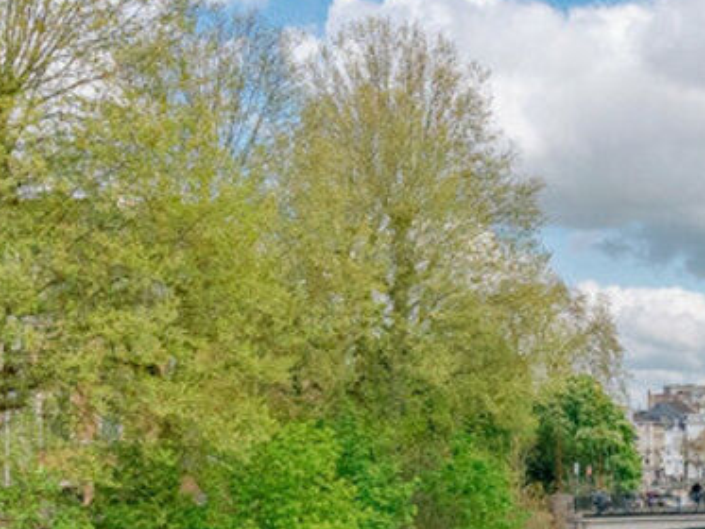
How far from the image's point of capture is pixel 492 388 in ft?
114

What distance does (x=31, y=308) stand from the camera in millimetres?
23852

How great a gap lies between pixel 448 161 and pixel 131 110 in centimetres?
1208

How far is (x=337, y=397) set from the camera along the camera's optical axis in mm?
33540

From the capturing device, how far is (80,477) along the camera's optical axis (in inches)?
1016

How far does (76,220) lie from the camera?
25.6m

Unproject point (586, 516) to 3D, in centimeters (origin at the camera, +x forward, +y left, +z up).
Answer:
(5926, -949, -1029)

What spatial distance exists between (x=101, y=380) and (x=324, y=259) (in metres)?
7.76

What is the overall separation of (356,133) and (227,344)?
412 inches

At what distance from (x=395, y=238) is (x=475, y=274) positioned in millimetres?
2027

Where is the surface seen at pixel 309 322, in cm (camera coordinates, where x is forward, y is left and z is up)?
(3132, 84, -122)

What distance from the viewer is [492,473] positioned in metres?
37.1

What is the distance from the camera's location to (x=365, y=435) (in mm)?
33434

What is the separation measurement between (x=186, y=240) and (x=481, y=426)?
15.5 metres

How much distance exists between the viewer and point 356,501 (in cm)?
3167

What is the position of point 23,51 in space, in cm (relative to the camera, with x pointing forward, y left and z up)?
(2623, 524, 342)

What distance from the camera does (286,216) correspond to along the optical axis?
32.3 meters
